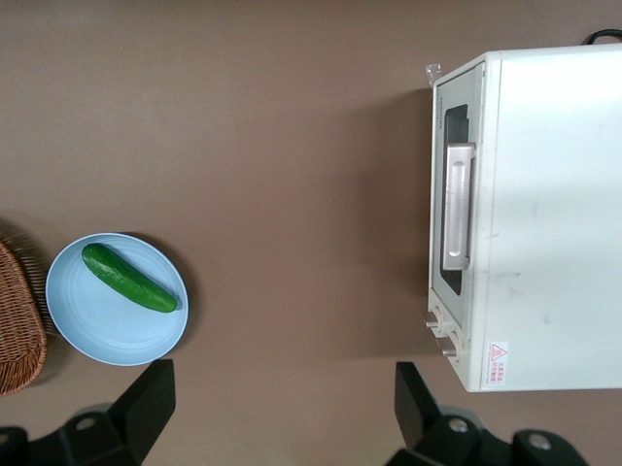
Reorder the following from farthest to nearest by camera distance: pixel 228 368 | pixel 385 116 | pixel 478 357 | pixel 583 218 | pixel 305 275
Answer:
pixel 228 368, pixel 305 275, pixel 385 116, pixel 478 357, pixel 583 218

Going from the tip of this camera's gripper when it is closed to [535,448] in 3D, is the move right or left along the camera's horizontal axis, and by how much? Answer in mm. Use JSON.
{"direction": "right", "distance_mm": 61}

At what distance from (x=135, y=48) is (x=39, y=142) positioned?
205 mm

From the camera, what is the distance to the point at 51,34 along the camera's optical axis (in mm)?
523

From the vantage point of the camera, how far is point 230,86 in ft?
1.768

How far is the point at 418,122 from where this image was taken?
1.806 feet

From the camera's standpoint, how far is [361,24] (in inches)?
20.49

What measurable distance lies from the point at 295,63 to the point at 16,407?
75.9 cm

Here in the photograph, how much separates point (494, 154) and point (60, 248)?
632 millimetres

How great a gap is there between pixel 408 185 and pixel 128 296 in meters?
0.459

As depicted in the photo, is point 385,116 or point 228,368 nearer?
point 385,116

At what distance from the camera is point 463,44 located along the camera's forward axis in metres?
0.525

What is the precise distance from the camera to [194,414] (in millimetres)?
665

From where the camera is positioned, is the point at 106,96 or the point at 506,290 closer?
the point at 506,290

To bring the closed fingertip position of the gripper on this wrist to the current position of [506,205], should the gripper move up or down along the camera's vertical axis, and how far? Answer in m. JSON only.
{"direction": "up", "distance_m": 0.081}

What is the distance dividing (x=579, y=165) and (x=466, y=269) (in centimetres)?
14.5

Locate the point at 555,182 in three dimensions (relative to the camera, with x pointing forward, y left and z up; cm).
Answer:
(36.0, -23.3, 5.0)

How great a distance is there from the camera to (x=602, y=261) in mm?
378

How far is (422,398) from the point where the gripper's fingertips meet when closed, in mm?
62

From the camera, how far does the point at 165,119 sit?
549 mm

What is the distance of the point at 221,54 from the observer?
529mm

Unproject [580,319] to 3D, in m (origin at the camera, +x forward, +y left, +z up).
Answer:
(0.393, -0.282, -0.092)

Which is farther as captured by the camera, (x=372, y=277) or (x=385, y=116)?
(x=372, y=277)

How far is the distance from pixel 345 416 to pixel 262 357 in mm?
185

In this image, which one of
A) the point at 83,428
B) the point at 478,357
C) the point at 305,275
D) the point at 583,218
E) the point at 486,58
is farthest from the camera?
the point at 305,275

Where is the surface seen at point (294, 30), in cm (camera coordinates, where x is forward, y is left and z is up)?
(52.2, 2.9, 28.5)

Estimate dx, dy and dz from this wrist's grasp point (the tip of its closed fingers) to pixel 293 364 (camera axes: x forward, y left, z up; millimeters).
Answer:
(487, 29, -172)
